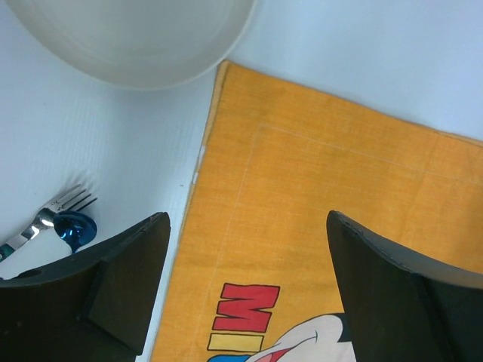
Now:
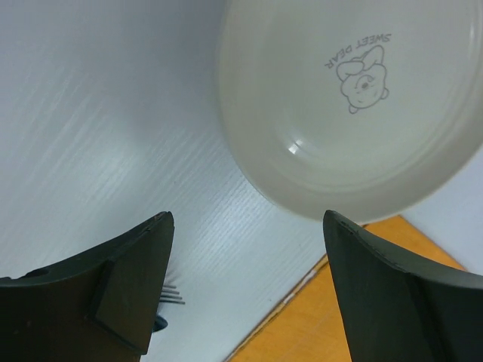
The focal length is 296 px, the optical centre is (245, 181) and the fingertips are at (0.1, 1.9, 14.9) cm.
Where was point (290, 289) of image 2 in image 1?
[193, 170]
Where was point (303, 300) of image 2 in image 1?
[209, 175]
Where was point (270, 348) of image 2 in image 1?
[208, 230]
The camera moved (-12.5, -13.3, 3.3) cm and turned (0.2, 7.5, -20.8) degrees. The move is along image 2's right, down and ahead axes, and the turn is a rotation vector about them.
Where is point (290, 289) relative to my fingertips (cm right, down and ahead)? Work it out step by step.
Same point in image 1: (193, 170)
Lens distortion: small
With the camera's turn undone = (193, 170) rotated by (-0.2, -7.5, 20.8) degrees = (160, 145)
Disparity in y = 145 - 289 = -144 px
Pixels from centre = 145 - 181 = -36 px
Depth = (focal length * move down - pixels from centre * move ahead) / disparity = (296 * (-13.3) - (-36) * 3.3) / (-144) = (-3936.8 - (-118.8)) / (-144) = -3818 / (-144) = 26.5 cm
Right of the camera = (x - centre x) * depth / focal length = (290 - 245) * 26.5 / 296 = 4.0 cm
Down from the camera = (y - centre y) * depth / focal length = (289 - 181) * 26.5 / 296 = 9.7 cm
From the fingertips = (right, down, depth) - fingertips = (4.0, 9.7, 26.5) - (0.1, 1.9, 14.9) = (3.9, 7.8, 11.6) cm
Would the fingertips close on that exact spot? no
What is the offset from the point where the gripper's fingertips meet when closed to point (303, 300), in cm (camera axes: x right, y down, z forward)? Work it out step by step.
Same point in image 1: (209, 175)
Lens distortion: small
With the camera's turn undone = (209, 175) rotated by (-0.2, -7.5, 20.8) degrees = (174, 156)
Disparity in y = 156 - 300 = -144 px
Pixels from centre = 156 - 181 = -25 px
Depth = (focal length * move down - pixels from centre * move ahead) / disparity = (296 * (-13.3) - (-25) * 3.3) / (-144) = (-3936.8 - (-82.5)) / (-144) = -3854.3 / (-144) = 26.8 cm
Right of the camera = (x - centre x) * depth / focal length = (303 - 245) * 26.8 / 296 = 5.3 cm
Down from the camera = (y - centre y) * depth / focal length = (300 - 181) * 26.8 / 296 = 10.8 cm
From the fingertips = (right, down, depth) - fingertips = (5.3, 10.8, 26.8) - (0.1, 1.9, 14.9) = (5.2, 8.9, 11.9) cm
Would the fingertips close on that exact spot? no
